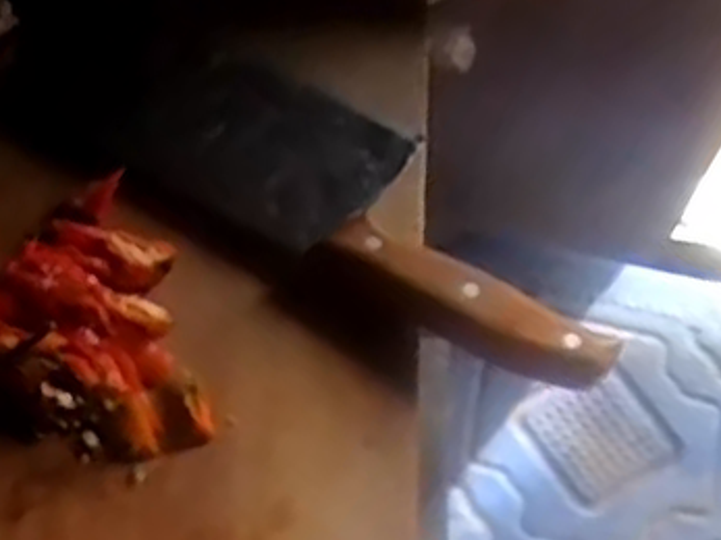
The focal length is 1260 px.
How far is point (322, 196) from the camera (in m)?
0.517
